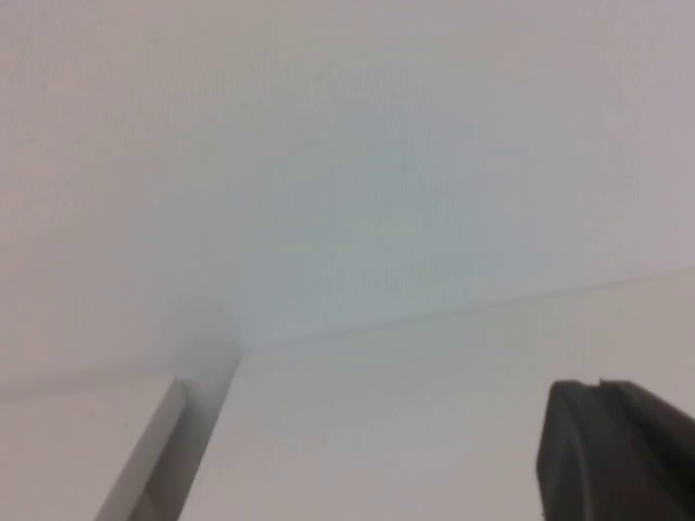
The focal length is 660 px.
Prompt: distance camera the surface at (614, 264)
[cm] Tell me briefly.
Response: The z-distance from the camera to the surface at (614, 264) is 58.0cm.

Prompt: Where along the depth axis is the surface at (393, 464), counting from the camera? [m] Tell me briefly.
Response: Looking through the camera, the surface at (393, 464) is about 0.424m away.

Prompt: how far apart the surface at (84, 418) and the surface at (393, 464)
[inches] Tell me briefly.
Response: Between the surface at (84, 418) and the surface at (393, 464), the distance is 11.8in.

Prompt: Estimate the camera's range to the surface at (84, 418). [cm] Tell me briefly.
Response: From the lens, the surface at (84, 418) is about 57.7cm away.

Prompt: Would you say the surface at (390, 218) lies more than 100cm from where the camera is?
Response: Nope

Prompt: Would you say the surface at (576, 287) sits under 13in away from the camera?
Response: Nope

